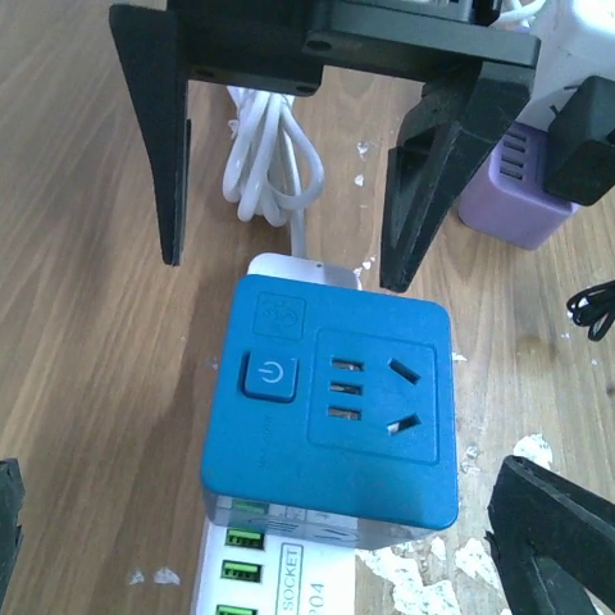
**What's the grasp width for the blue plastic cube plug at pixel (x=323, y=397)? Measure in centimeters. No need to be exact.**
About 6cm.

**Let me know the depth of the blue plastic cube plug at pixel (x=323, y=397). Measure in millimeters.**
About 121mm.

